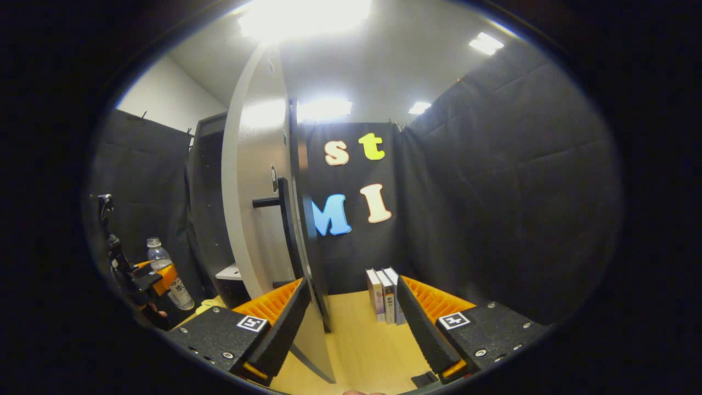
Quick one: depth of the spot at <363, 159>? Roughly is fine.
124 cm

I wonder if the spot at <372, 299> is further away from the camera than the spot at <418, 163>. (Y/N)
N

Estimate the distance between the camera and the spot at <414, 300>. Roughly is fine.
10 cm

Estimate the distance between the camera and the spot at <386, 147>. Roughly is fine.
131 cm

